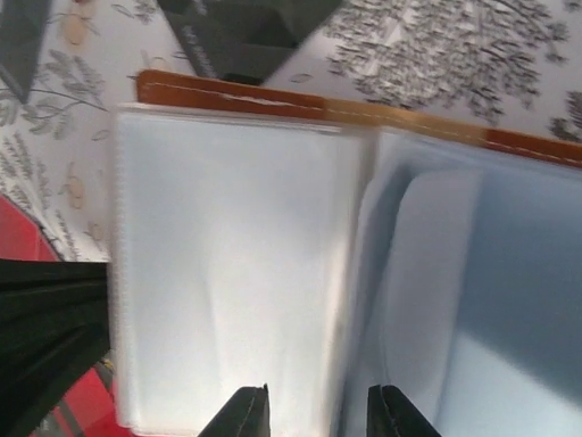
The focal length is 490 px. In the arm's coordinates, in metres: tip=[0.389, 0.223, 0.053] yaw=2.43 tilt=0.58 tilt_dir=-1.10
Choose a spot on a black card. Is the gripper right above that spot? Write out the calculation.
Black card: pixel (6, 5)
Where the gripper would land: (393, 347)
Error right in the image: about -0.173 m
Error up in the image: about 0.103 m
Image right, in the arm's axes = (cos(yaw), sin(yaw)) = (cos(2.43), sin(2.43)) = (-0.757, 0.653)
Image up, in the arm's axes = (-sin(yaw), cos(yaw)) = (-0.653, -0.757)
Move = error right * image right + error up * image up = -0.173 * (-0.757, 0.653) + 0.103 * (-0.653, -0.757) = (0.064, -0.191) m
New position = tip + move = (0.389, 0.223) + (0.064, -0.191) = (0.453, 0.032) m
Length of the move = sqrt(0.064^2 + (-0.191)^2) = 0.201 m
Lined up (within 0.02 m)? 0.201 >= 0.02, so no
